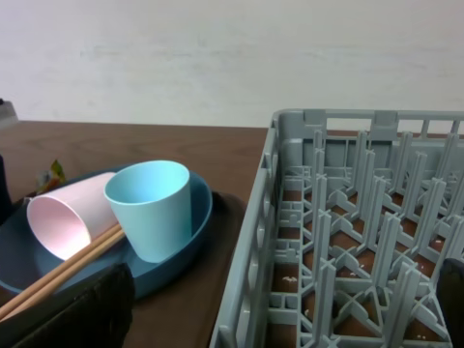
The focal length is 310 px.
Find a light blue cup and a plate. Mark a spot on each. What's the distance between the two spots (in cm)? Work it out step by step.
Light blue cup: at (147, 189), depth ≈ 31.3 cm
Plate: at (20, 261), depth ≈ 28.6 cm
Difference across the image ≈ 12.4 cm
Depth difference = 31.3 - 28.6 = 2.7 cm
Distance = √(difference across the image² + depth difference²) = √(12.4² + 2.7²) = 12.7 cm
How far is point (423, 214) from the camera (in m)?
0.293
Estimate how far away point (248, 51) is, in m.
0.551
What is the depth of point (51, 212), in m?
0.292
